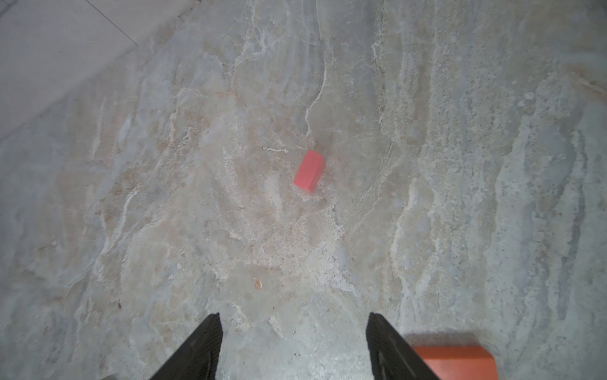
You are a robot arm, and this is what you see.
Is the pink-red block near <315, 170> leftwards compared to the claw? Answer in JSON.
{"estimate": false}

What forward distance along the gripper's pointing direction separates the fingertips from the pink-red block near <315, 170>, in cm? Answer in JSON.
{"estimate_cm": 10.7}

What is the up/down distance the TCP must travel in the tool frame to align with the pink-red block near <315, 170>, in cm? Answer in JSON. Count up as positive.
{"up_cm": 3.1}

